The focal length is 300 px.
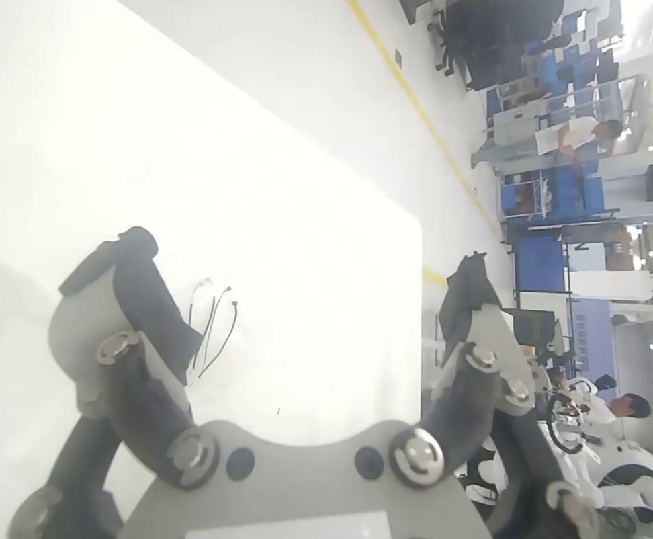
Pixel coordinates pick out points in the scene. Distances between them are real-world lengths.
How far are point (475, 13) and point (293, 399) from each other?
4039 millimetres

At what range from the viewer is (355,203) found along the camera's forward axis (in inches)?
21.86

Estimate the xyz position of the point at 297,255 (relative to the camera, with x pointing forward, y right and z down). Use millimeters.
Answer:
(431, -44, -23)

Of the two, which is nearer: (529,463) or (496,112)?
(529,463)

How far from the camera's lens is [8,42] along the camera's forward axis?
19.1 centimetres

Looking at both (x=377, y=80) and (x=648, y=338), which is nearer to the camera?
(x=377, y=80)

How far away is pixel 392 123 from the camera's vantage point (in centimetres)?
223.2

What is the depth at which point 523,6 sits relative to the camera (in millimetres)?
2954

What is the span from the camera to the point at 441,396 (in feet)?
0.263

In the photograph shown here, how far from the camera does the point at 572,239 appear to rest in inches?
191.96

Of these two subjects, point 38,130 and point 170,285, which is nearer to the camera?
point 38,130

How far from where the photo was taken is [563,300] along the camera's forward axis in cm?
495.1

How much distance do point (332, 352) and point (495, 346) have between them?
424 mm

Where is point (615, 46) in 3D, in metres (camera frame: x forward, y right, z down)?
(4.041, 3.889, -3.029)

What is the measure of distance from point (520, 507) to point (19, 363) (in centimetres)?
28.5

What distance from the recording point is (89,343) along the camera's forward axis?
0.255 feet

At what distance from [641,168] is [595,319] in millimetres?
2217

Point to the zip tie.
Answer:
(210, 327)
